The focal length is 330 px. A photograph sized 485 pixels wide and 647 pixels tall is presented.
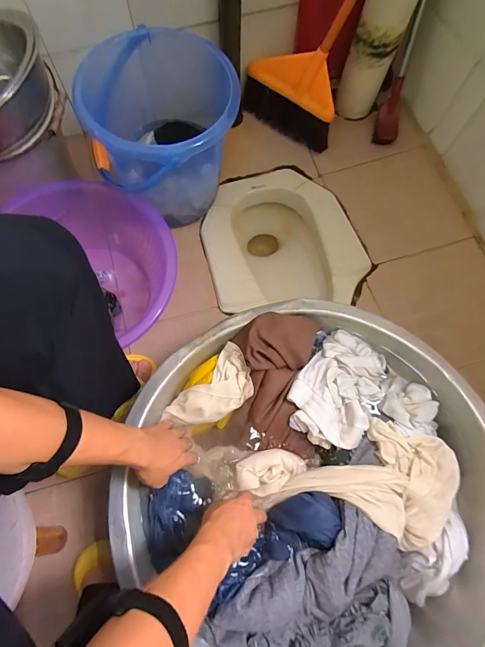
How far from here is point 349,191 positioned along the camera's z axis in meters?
0.935

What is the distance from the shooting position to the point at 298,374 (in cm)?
59.8

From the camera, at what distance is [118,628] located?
0.271m

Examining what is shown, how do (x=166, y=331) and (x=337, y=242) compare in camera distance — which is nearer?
(x=166, y=331)

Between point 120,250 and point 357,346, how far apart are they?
1.972 ft

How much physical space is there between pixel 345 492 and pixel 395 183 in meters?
0.786

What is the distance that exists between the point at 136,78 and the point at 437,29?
0.687 meters

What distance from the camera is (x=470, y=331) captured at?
2.509 feet

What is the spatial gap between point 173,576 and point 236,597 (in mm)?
196

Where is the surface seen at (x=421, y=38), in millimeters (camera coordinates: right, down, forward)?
(418, -667, 856)

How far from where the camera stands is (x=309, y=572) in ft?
1.609

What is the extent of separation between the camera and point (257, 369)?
1.920 ft

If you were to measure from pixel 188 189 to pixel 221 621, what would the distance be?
823 millimetres

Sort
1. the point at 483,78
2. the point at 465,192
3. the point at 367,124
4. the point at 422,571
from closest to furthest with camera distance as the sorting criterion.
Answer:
the point at 422,571, the point at 483,78, the point at 465,192, the point at 367,124

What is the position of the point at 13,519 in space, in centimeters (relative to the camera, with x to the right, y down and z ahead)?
(-33.8, 28.9, 45.3)

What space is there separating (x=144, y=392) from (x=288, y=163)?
78.9 centimetres

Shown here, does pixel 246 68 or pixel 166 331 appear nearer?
pixel 166 331

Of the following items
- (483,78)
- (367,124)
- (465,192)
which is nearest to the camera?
(483,78)

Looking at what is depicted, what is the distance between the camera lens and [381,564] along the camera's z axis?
1.672 ft

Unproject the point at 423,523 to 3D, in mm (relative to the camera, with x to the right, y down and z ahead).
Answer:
(291, 325, 532)

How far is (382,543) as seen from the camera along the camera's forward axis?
0.516m

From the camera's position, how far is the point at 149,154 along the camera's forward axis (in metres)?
0.635

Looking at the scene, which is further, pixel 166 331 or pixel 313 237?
pixel 313 237
